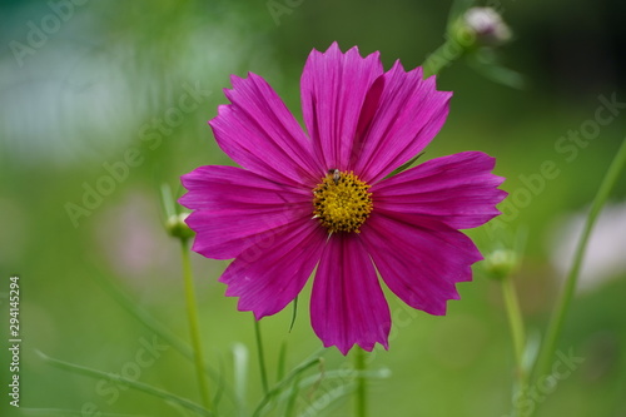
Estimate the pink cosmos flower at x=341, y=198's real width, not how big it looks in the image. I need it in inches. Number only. 2.9
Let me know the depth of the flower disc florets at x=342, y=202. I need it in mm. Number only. 293
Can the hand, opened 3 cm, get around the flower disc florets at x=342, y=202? yep
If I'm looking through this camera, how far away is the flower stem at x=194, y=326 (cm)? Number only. 28.2
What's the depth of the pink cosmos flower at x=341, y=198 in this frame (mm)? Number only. 296
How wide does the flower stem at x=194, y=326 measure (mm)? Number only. 2
